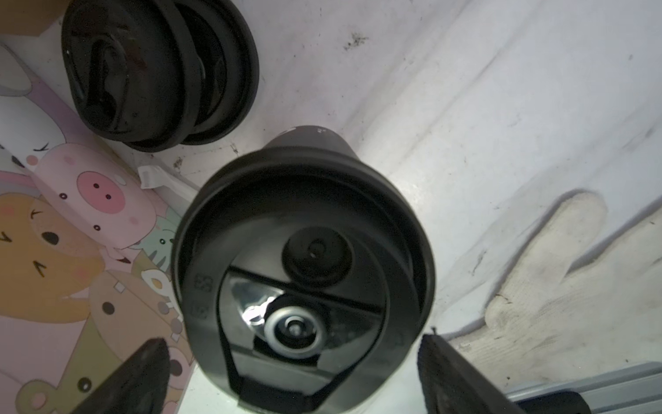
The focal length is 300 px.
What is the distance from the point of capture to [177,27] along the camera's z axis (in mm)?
127

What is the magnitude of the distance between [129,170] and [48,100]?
61 millimetres

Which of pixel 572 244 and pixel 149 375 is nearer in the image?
pixel 149 375

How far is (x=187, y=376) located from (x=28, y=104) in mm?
170

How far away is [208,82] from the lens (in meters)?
0.150

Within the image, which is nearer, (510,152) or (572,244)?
(510,152)

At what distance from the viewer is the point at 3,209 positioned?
0.110 m

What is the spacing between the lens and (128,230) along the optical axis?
0.545 ft

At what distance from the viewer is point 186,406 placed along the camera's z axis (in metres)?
0.299

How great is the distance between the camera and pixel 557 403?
0.292 meters

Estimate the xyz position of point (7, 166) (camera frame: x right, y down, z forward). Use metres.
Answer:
(-0.159, -0.018, 0.123)

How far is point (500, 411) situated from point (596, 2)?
199mm

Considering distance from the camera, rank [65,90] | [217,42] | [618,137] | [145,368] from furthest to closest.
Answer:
1. [618,137]
2. [65,90]
3. [217,42]
4. [145,368]

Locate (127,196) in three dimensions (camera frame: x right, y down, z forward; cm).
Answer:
(-13.2, -0.6, 17.4)

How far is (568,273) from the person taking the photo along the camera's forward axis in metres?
0.234

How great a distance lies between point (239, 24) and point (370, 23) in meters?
0.073

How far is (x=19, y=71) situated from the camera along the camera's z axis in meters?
0.151

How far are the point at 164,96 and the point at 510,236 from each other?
0.771 feet

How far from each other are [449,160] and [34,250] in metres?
0.226

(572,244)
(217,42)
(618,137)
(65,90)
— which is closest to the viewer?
(217,42)

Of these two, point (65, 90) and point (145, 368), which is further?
point (65, 90)

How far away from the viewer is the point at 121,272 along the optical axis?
14.6 centimetres

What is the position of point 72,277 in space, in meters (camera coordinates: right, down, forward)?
(-0.117, 0.030, 0.121)
